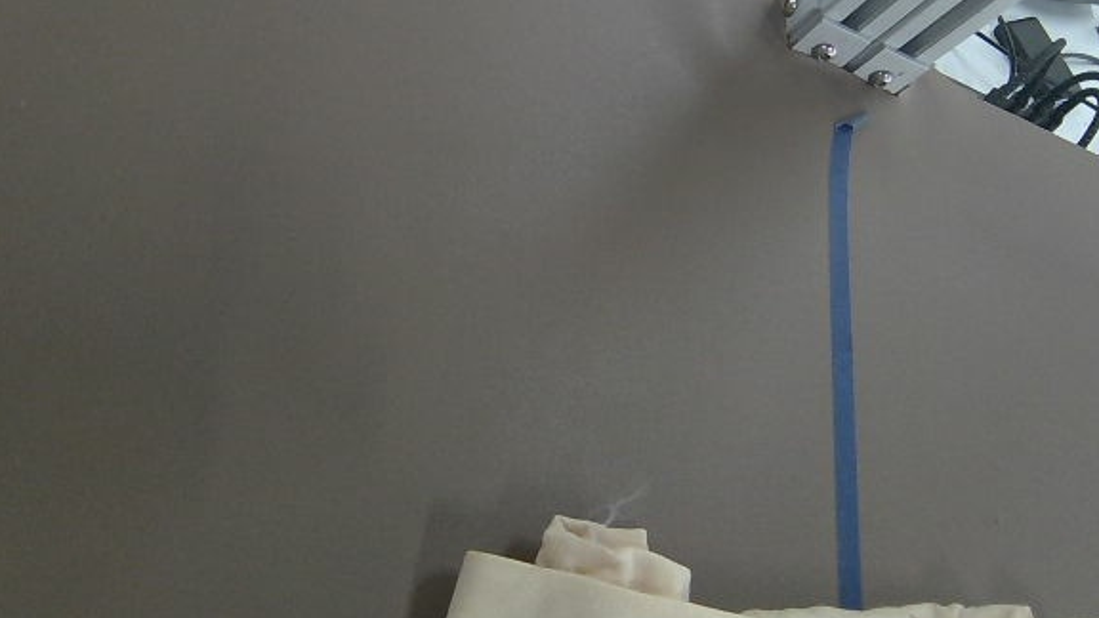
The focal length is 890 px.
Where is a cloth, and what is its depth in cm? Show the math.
Location: (575, 546)
Opposite edges: (544, 535), (688, 573)
Size in pixels = √((688 - 544)² + (573 - 535)²) = 149 px
Real size ≈ 4.8 cm
Depth = focal length × real size / size in pixels = 890 × 4.8 / 149 = 28.7 cm
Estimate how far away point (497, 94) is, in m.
0.33
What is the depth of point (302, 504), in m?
0.24
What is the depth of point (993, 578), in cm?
33.1
